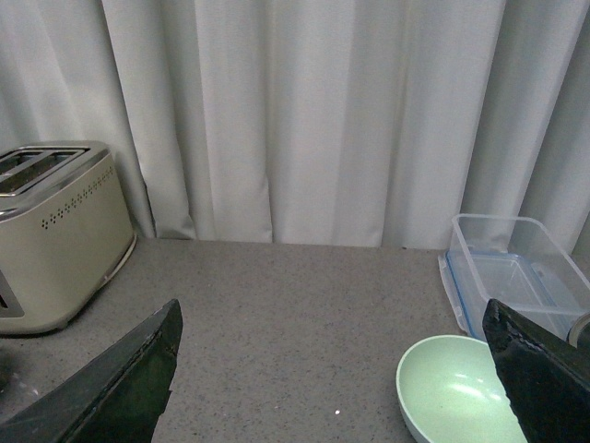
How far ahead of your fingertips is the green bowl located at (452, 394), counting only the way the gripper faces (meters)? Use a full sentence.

The approach depth from the fingertips to the green bowl located at (452, 394) is about 0.171 meters.

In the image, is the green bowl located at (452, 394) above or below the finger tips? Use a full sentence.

In the image, the green bowl located at (452, 394) is below the finger tips.

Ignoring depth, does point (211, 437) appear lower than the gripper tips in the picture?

Yes.

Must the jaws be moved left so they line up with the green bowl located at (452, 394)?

No.

